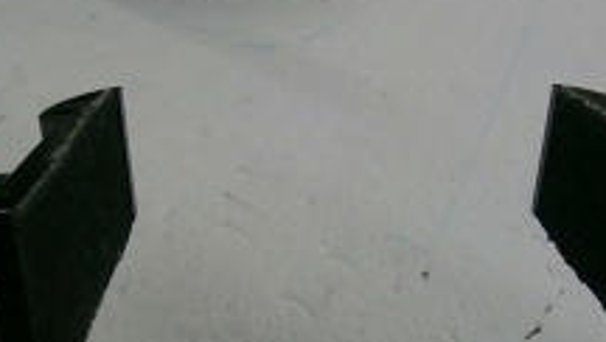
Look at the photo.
In the real scene, point x=284, y=7 and point x=99, y=242 are separated by 7 inches, point to point.
Taking depth into account, point x=60, y=37 and point x=68, y=225 are 7 inches apart.
Of point x=99, y=242 and point x=158, y=12, the lower depth value goes to point x=99, y=242.
Relative to the camera, point x=60, y=37 sits at a depth of 9 inches.
